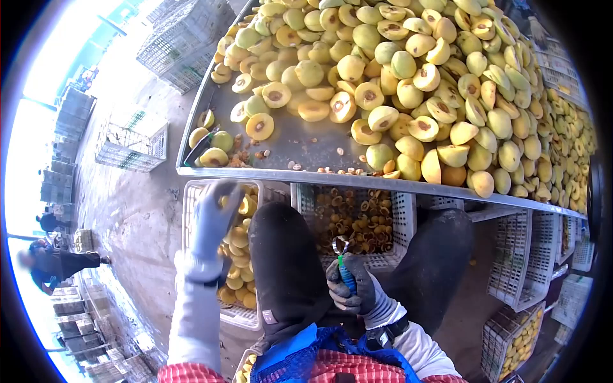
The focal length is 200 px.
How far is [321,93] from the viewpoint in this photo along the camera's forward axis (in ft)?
1.32

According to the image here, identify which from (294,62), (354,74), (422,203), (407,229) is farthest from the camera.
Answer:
(422,203)

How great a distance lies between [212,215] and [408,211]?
0.50 meters

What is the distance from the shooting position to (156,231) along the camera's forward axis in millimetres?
1045

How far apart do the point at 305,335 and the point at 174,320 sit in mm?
235

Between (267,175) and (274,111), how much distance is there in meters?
0.21

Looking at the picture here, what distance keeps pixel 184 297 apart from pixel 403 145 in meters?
0.49

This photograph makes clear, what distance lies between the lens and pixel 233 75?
529mm

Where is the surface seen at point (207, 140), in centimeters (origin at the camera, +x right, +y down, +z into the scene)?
(-25.0, -14.8, 44.4)

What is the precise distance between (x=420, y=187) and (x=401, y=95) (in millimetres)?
197

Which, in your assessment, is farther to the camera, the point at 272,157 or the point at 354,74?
the point at 272,157

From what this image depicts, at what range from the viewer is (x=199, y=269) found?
0.27 meters

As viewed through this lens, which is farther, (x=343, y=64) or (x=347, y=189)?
(x=347, y=189)

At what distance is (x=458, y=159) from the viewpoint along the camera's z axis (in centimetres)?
28.4

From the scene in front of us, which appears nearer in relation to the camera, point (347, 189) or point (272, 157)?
point (272, 157)

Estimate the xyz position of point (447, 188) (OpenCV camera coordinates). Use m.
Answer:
(0.277, -0.019, 0.308)

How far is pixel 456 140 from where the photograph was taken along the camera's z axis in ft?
0.95

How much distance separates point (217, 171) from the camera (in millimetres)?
429

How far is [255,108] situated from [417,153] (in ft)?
1.26

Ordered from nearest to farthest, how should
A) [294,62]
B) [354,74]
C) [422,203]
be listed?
1. [354,74]
2. [294,62]
3. [422,203]

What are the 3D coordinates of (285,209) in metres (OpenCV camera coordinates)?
(-0.047, 0.028, 0.484)

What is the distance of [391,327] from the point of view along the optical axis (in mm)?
264

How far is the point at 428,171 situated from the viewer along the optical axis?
327 mm
